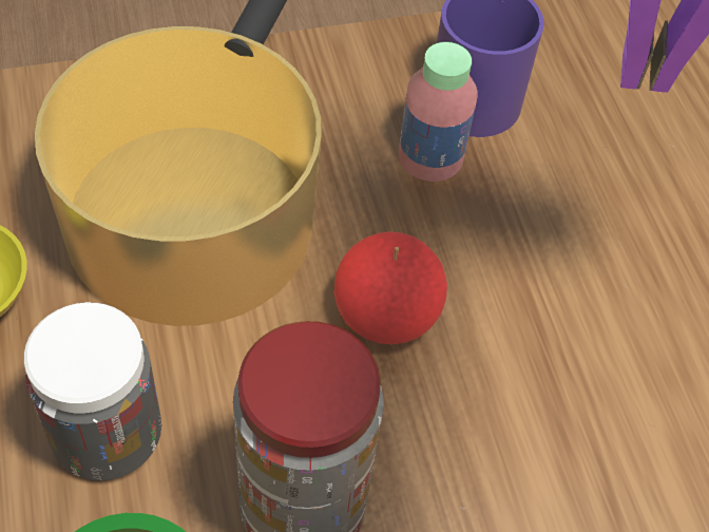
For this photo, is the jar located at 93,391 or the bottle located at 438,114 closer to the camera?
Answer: The jar.
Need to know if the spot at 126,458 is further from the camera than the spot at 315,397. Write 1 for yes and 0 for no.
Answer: 1
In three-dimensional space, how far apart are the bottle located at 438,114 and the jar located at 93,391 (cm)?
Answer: 29.4 cm.
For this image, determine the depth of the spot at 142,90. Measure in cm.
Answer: 73.6 cm.
